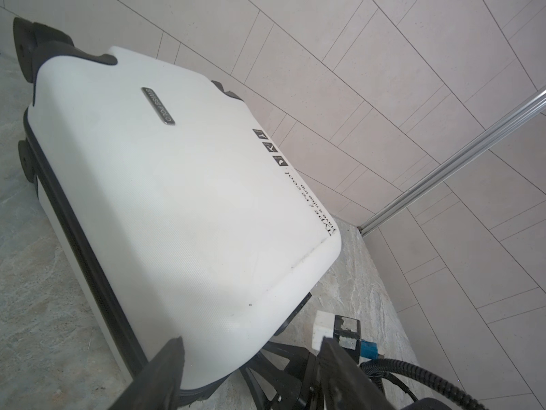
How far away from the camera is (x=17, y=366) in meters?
0.21

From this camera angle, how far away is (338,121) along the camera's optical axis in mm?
697

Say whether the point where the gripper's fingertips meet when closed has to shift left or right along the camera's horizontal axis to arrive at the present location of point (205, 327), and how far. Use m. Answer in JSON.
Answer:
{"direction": "left", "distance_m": 0.039}

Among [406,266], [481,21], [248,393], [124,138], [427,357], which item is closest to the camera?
[124,138]

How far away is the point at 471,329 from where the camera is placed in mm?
670

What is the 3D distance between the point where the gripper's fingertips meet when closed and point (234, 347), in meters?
0.08

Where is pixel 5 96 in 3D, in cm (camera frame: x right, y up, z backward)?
(-48.2, 18.4, -37.7)

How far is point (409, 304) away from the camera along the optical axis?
32.03 inches

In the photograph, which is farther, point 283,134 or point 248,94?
point 283,134

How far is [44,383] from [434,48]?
90.0 cm

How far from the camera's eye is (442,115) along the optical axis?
721 mm

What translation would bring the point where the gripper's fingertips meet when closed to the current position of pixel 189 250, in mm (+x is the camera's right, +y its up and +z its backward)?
(-55, 23, -78)

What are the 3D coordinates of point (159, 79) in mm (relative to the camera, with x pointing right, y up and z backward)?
(-143, 146, -281)

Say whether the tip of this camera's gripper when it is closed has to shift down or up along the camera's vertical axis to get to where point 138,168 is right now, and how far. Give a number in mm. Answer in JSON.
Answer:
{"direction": "up", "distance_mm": 84}

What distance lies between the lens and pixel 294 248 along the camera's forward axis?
24.5cm

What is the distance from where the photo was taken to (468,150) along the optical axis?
0.79 meters

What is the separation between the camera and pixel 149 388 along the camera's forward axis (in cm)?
6.0

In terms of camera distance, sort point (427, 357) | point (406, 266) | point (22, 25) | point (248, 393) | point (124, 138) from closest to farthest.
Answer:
point (124, 138), point (22, 25), point (248, 393), point (427, 357), point (406, 266)

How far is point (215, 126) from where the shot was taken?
297 millimetres

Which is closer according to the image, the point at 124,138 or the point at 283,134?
the point at 124,138

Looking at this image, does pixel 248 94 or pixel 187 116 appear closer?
pixel 187 116

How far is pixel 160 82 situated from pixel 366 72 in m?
0.53

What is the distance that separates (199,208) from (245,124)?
7.98 inches

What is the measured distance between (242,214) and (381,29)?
1.875ft

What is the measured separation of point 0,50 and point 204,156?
57.7cm

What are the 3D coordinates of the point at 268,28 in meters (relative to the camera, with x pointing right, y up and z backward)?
(-0.014, 0.365, -0.529)

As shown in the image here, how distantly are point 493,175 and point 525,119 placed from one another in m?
0.15
